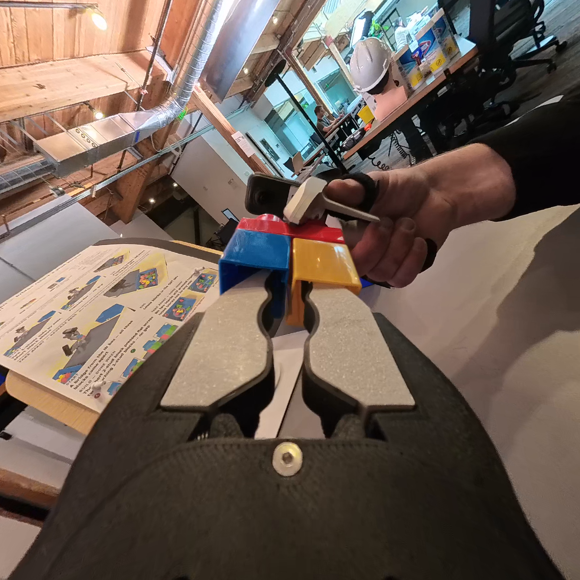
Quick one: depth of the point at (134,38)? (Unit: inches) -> 129.3 inches.
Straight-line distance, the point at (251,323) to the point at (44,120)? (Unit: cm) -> 485.7 centimetres.
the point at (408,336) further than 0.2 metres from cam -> Yes.
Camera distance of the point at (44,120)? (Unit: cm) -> 310.9 centimetres.
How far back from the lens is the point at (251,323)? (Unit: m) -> 0.089 metres.
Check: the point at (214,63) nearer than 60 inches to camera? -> No.
